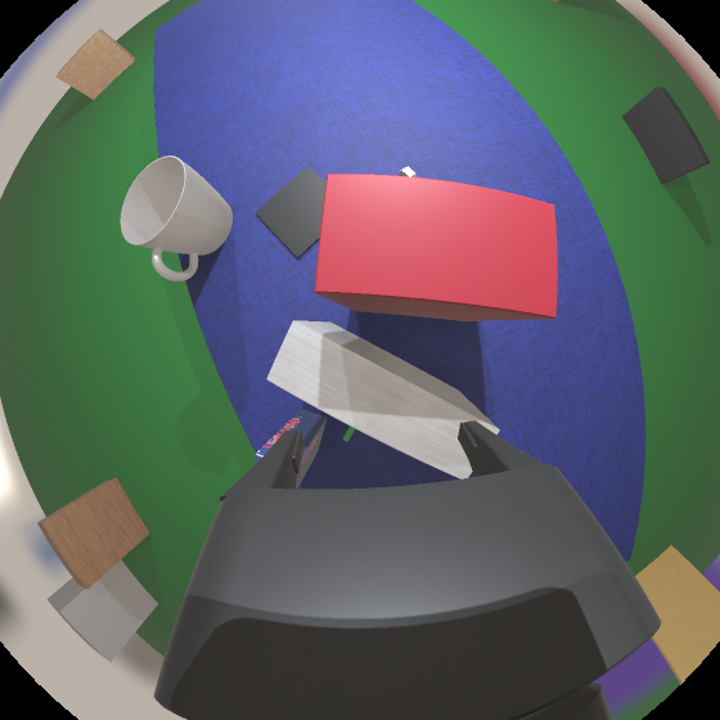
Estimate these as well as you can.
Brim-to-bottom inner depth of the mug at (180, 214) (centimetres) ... 9.9
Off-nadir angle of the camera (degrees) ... 9
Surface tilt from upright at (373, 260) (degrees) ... 90
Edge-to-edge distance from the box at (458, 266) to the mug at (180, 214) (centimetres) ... 14.5
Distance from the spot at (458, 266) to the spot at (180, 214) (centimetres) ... 22.4
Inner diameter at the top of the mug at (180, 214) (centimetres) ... 8.7
